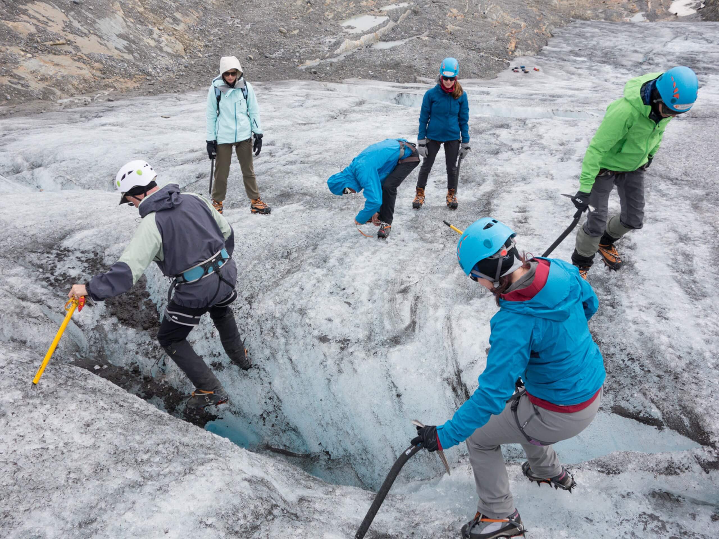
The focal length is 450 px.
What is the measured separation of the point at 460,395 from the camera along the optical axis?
12.7ft

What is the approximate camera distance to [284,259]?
5453 mm

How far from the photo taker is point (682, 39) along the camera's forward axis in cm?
1589

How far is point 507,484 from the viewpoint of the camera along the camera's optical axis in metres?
2.84

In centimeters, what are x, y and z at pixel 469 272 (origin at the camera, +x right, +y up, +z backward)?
(59, -2, -242)

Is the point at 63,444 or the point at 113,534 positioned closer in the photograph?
the point at 113,534

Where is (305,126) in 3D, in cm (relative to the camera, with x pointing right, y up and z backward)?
(-116, 311, -982)

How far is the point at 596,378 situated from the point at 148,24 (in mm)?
17165

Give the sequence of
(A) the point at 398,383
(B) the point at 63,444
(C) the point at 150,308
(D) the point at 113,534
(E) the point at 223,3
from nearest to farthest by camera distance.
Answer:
(D) the point at 113,534 → (B) the point at 63,444 → (A) the point at 398,383 → (C) the point at 150,308 → (E) the point at 223,3

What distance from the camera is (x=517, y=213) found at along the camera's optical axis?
235 inches

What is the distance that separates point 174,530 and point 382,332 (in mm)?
2383

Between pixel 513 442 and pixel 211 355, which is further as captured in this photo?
pixel 211 355

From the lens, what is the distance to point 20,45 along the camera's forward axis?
11.7 metres

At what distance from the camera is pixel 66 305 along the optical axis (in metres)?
3.37

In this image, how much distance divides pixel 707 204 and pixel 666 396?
3414 mm

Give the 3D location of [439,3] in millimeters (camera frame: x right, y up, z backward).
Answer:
(3091, 10283, -17531)

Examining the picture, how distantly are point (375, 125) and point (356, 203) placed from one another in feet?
11.5

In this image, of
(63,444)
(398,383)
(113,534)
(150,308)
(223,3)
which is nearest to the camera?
(113,534)

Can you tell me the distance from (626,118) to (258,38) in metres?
15.1

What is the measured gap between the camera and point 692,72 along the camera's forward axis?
346 cm

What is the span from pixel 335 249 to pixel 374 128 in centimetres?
456

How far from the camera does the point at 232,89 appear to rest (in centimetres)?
582
